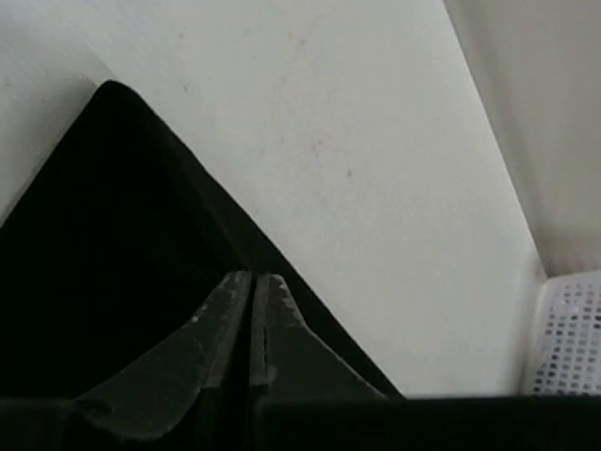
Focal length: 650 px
What's the range from the camera to the spot at pixel [355, 104]? No need to be exact. Tell me briefly.
Answer: Estimated at 41 cm.
What's the range from the camera to the spot at pixel [301, 423]? No need to be exact. Tell me briefly.
Answer: Estimated at 3 cm.
What's the range from the camera to the spot at pixel [380, 308]? No need to be exact. Tell me briefly.
Answer: Estimated at 46 cm.
